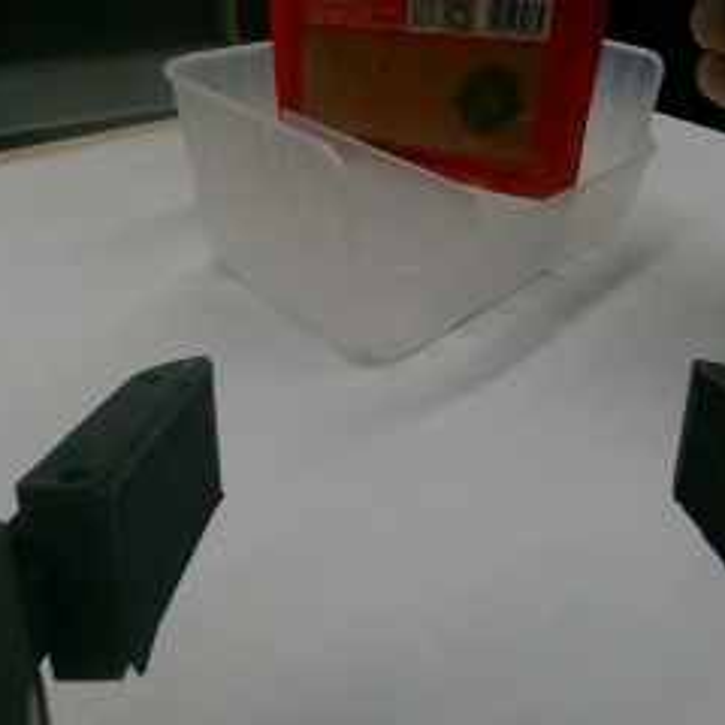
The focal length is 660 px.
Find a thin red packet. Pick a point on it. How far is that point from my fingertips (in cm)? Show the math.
Where the fingertips would meet: at (440, 406), depth ≈ 11.4 cm
Thin red packet: at (448, 80), depth ≈ 29.0 cm
Ahead = object depth - fingertip depth = 29.0 - 11.4 = 17.6 cm
Right of the fingertips ≈ 1.9 cm
Down from the fingertips ≈ -13.3 cm
Distance = √(ahead² + right² + down²) = √(17.6² + 1.9² + (-13.3)²) = 22.1 cm
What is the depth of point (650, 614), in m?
0.19
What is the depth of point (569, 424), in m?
0.26
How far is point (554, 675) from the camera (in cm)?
17.8
